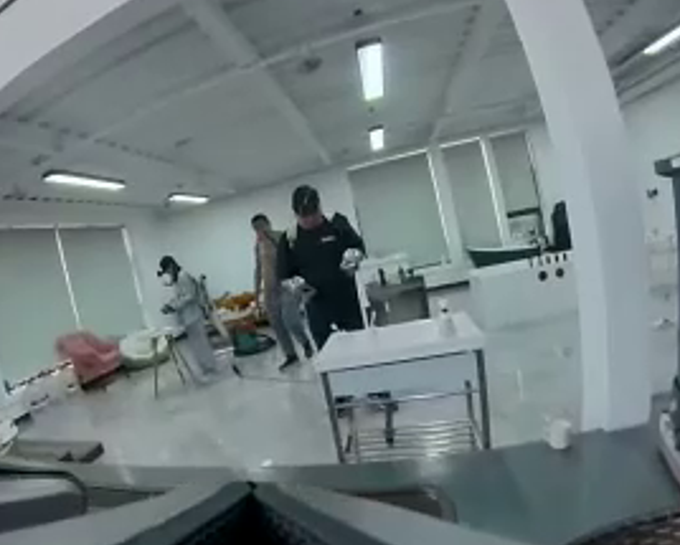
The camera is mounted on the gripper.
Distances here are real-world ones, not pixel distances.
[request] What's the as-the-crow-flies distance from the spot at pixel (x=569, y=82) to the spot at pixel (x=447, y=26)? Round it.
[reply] 7 ft.
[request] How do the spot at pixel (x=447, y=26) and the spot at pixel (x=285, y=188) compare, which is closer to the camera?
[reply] The spot at pixel (x=447, y=26).
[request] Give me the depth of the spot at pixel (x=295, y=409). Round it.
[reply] 10 ft.
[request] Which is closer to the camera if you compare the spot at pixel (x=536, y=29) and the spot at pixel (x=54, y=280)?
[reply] The spot at pixel (x=536, y=29).
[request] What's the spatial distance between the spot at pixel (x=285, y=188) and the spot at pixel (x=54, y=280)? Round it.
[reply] 11 ft.
